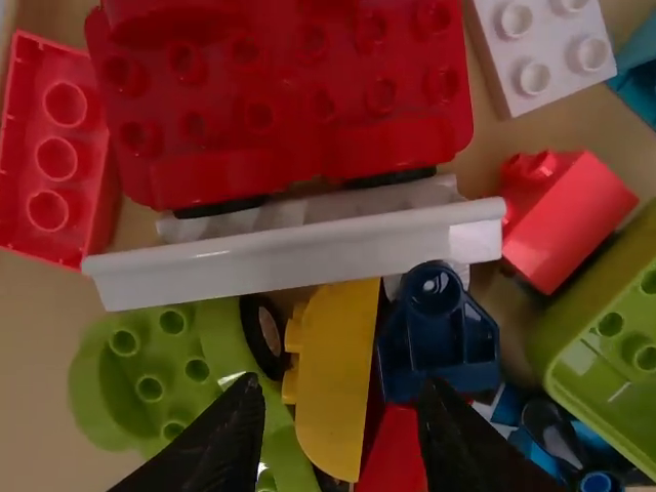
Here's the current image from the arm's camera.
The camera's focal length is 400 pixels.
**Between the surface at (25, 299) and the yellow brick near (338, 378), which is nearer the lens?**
The yellow brick near (338, 378).

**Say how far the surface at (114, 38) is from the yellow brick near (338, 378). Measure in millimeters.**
105 millimeters.

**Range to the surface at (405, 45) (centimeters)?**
10.1 centimeters.

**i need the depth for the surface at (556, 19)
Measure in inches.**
4.4 inches.

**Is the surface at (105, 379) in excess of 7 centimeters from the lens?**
Yes.

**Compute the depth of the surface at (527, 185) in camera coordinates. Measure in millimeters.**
107 millimeters.

